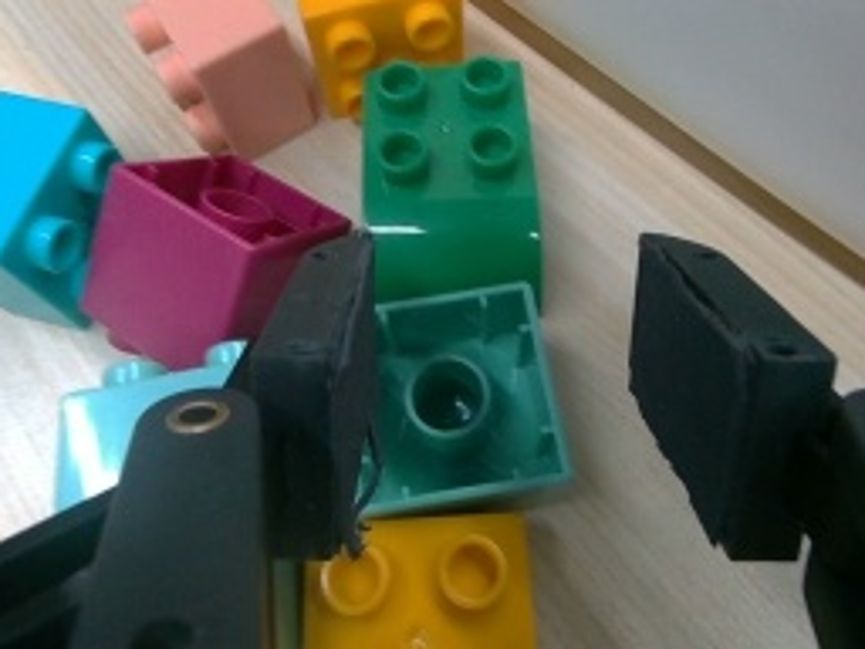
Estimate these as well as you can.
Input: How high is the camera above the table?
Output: It's 0.130 m up.
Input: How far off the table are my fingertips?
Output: I'd estimate 0.028 m.
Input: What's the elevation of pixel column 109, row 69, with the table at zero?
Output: Its height is 0.000 m.
